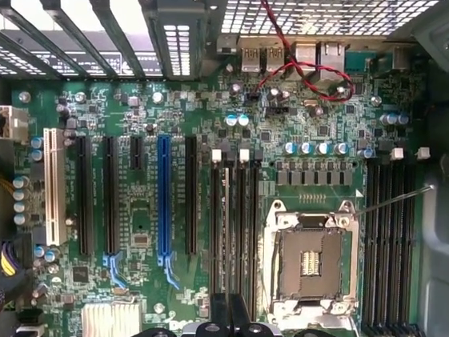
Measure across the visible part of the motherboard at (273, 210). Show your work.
Real size ≈ 31.8 cm
Endpoints: (14, 216), (420, 208)
Apparent size = √((420 − 14)² + (216 − 208)²) = 406 px
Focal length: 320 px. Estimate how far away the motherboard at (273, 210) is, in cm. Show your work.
Depth = focal length × real size ÷ apparent size = 320 × 31.8 ÷ 406 = 25.1 cm
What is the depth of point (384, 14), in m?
0.18
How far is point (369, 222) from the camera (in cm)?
24.8
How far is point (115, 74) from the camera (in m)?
0.23
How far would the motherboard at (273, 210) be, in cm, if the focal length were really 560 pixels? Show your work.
Depth = focal length × real size ÷ apparent size = 560 × 31.8 ÷ 406 = 43.9 cm
